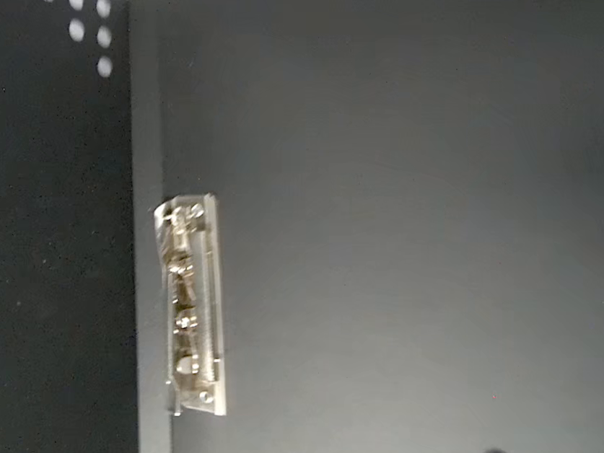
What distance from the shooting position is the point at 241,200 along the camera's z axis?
0.222 meters

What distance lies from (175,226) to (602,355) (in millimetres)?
177

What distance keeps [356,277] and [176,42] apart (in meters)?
0.141

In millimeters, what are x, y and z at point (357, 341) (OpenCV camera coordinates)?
(20, 43, 201)

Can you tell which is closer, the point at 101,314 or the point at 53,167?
the point at 53,167

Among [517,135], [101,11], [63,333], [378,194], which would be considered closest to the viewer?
[517,135]

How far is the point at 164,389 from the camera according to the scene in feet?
0.812

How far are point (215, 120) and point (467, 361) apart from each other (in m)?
0.142

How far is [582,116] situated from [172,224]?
17.4cm

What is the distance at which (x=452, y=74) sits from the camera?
0.591 feet

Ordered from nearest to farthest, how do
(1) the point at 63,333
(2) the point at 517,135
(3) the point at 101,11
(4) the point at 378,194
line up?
(2) the point at 517,135 → (4) the point at 378,194 → (1) the point at 63,333 → (3) the point at 101,11

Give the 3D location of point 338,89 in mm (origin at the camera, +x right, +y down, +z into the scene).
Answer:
(13, -53, 199)

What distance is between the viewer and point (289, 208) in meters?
0.212

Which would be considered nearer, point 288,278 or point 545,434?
point 545,434

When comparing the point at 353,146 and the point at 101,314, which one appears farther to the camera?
the point at 101,314

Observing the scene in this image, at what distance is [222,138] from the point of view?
22.6 cm

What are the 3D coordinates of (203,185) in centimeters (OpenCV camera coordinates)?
(-4.9, -1.9, 23.2)

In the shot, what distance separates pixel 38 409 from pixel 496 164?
20.8cm

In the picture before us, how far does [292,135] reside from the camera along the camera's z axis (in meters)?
0.209

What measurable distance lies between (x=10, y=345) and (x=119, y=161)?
9.8 cm

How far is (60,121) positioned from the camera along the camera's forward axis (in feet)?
0.702

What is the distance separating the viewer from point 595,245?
0.545 ft

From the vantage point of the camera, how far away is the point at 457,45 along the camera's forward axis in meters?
0.179
